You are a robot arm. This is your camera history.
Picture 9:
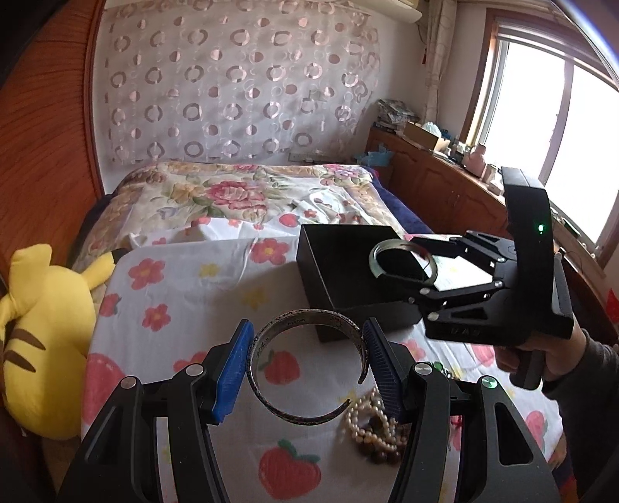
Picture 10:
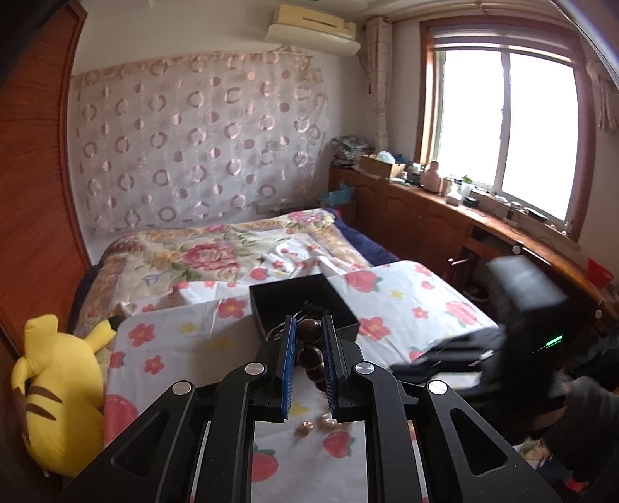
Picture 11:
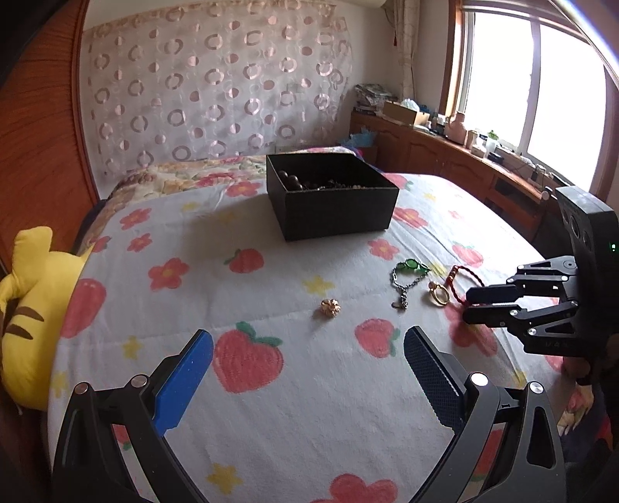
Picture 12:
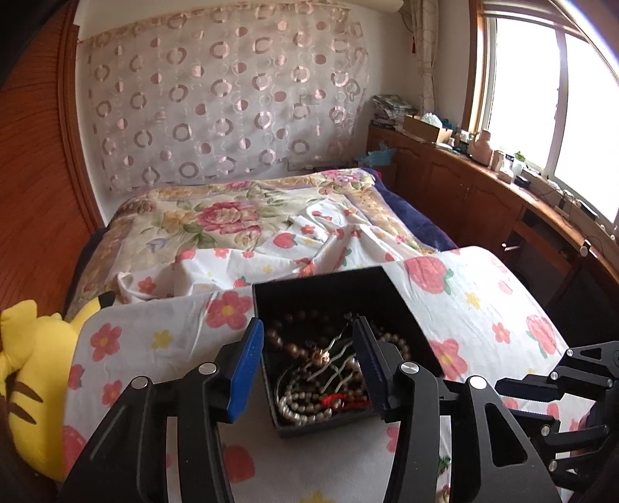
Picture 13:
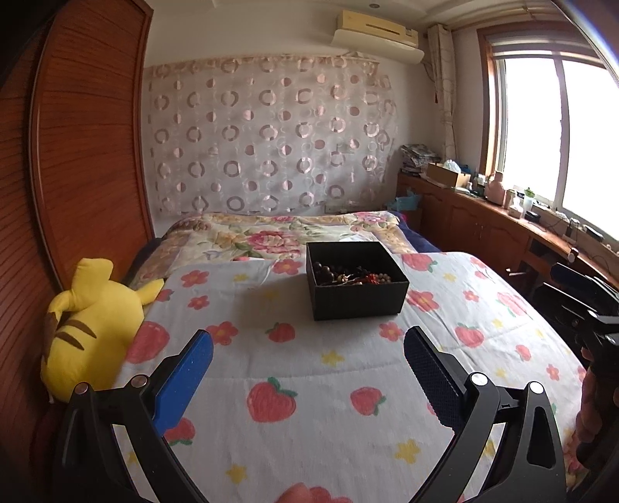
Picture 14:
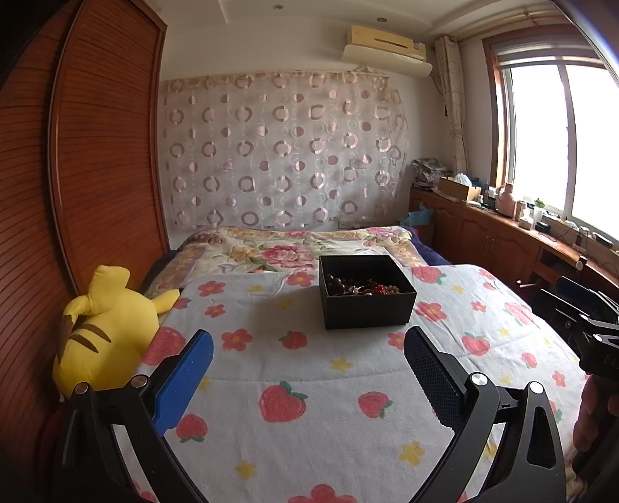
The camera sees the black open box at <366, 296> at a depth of 30.2 centimeters.
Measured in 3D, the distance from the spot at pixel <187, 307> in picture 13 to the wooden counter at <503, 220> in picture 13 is 161.0 centimeters.
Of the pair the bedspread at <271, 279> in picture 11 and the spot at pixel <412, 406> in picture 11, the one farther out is the bedspread at <271, 279> in picture 11.
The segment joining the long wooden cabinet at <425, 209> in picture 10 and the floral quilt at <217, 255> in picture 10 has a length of 132.0 centimeters.
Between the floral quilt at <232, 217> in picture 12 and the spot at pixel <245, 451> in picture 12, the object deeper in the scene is the floral quilt at <232, 217> in picture 12.
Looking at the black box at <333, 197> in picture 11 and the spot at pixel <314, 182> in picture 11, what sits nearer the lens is the black box at <333, 197> in picture 11.
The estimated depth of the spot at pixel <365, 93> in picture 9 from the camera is 169.4 centimeters.
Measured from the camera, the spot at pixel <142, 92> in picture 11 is 113.7 centimeters away.
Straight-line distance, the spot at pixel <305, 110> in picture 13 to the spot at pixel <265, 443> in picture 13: 217.8 centimeters.
